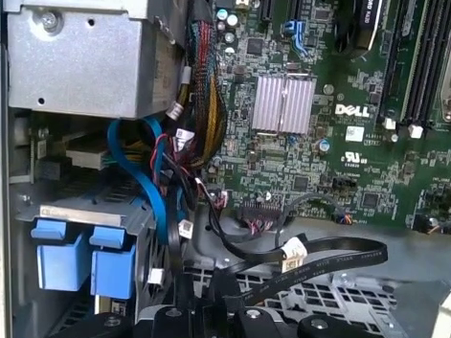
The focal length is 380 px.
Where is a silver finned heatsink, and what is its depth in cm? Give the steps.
Pixel: (284, 99)
Edge pixels: (255, 103), (311, 107)
Apparent size = √((311 − 255)² + (107 − 103)²) = 56 px
Real size ≈ 4.3 cm
Depth = focal length × real size ÷ apparent size = 380 × 4.3 ÷ 56 = 29.2 cm
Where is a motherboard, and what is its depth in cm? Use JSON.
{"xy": [344, 111], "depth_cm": 29.5}
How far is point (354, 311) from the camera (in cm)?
29.5
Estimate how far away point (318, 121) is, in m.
0.300
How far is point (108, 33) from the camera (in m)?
0.166
